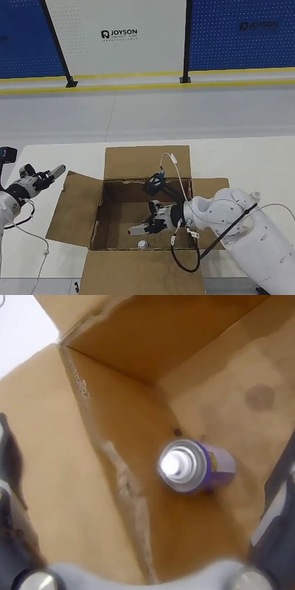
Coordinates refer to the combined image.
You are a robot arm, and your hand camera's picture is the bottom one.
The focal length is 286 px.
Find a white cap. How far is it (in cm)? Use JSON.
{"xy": [173, 464], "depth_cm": 22.5}
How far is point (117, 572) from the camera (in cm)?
17.0
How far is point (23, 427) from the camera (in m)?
0.243
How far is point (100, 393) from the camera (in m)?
0.264
